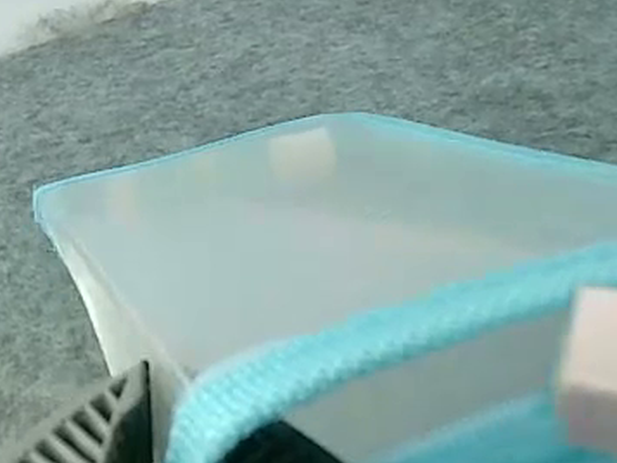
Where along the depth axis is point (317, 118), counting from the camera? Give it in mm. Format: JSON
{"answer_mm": 284}

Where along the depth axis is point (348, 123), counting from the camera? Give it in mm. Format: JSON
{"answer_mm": 279}

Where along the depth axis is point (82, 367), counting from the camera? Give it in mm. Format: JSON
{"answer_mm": 225}

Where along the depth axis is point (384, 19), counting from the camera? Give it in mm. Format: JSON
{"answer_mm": 320}

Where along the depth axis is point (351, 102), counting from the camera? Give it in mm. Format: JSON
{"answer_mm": 288}

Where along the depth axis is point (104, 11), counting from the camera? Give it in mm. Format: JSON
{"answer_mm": 366}

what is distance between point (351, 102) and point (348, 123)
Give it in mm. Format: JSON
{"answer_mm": 13}

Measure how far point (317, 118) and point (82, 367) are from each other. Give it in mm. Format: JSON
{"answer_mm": 122}

